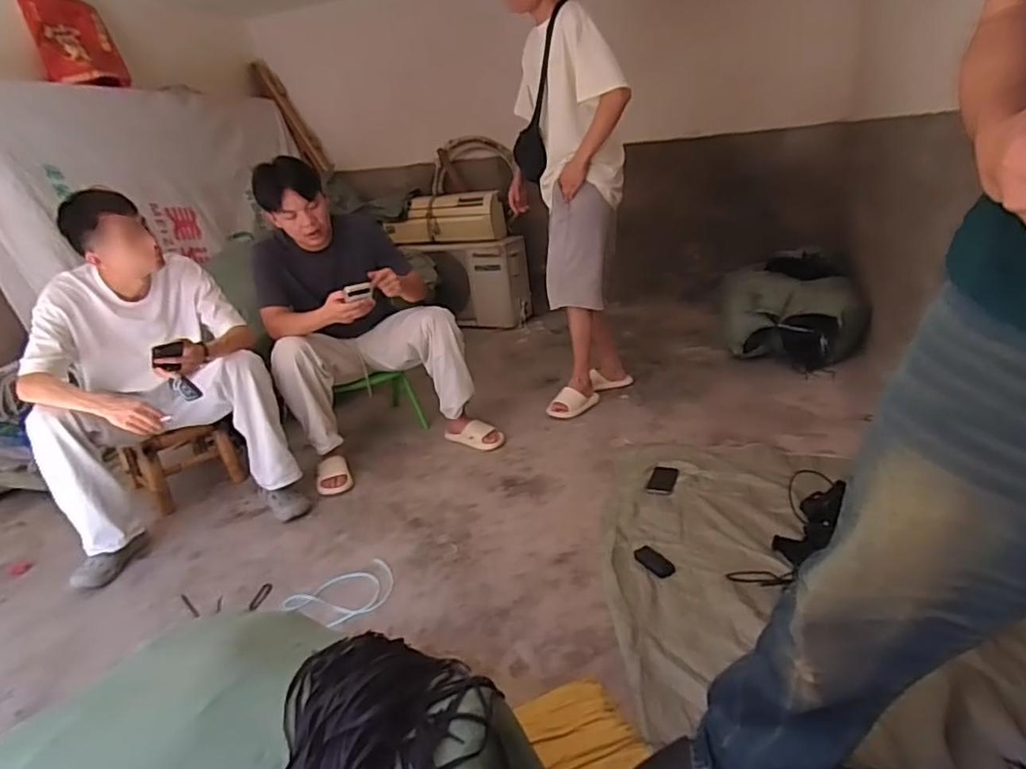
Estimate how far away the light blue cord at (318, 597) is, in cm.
147.8
